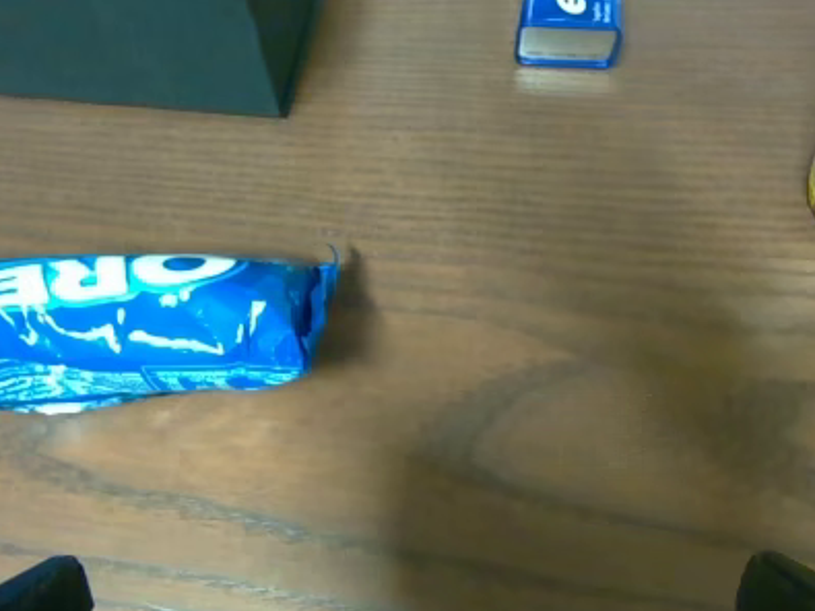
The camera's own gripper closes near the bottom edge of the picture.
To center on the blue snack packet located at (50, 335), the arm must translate left.
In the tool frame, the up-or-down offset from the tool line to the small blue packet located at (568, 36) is 8 cm up.
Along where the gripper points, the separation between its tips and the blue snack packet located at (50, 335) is 10 cm.
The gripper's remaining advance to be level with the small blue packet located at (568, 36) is 21 cm.
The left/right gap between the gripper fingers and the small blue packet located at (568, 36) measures 6 cm to the right.
